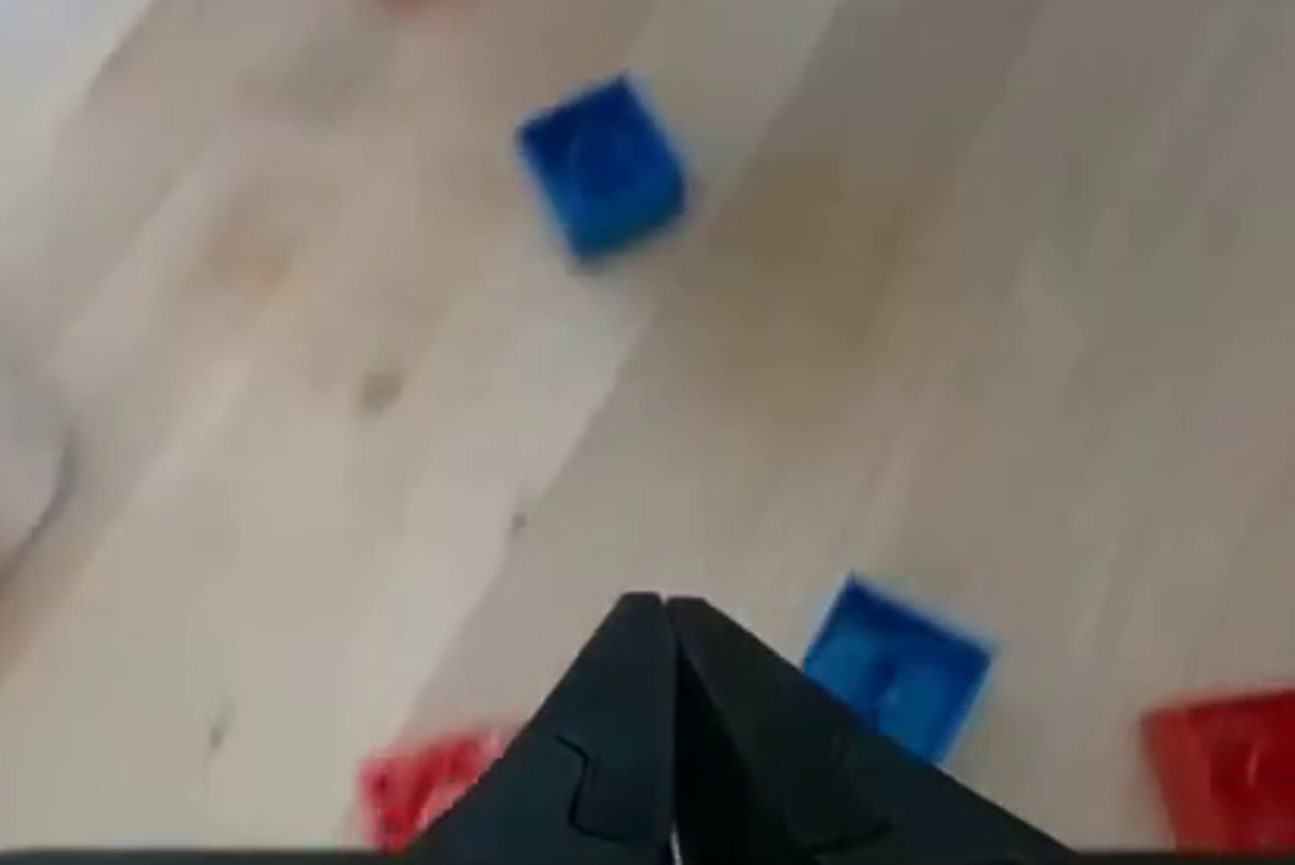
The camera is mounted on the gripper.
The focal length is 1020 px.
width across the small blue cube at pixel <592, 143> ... 1.3 inches
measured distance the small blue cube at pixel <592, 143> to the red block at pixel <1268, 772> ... 7.6 inches
